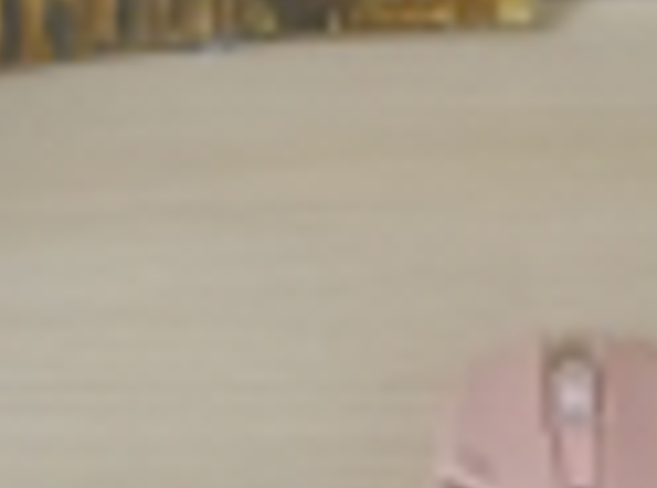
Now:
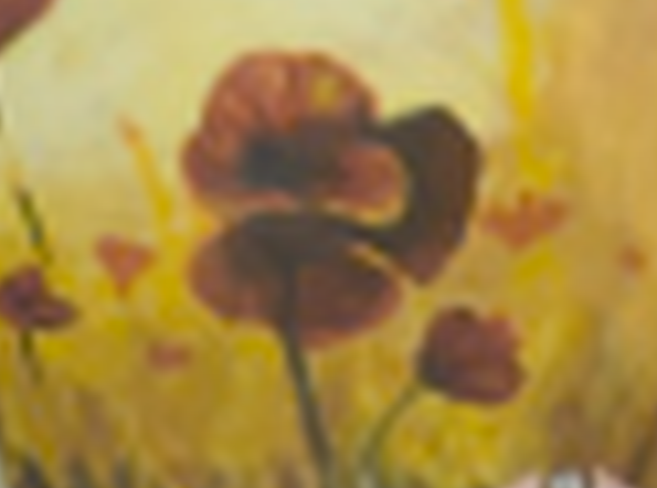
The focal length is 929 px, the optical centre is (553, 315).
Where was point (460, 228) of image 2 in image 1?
out of view
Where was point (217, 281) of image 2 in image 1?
out of view
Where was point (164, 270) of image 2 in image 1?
out of view
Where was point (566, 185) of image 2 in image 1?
out of view
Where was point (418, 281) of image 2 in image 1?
out of view
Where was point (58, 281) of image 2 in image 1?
out of view
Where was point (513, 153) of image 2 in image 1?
out of view
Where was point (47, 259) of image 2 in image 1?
out of view
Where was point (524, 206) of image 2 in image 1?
out of view
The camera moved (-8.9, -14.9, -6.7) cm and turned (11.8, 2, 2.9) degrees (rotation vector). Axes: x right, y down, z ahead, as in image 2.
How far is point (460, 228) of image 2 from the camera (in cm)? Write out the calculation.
In image 1: out of view, so can't triangulate
Estimated depth ≈ 36.4 cm
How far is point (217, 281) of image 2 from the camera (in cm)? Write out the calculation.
In image 1: out of view, so can't triangulate
Estimated depth ≈ 36.6 cm
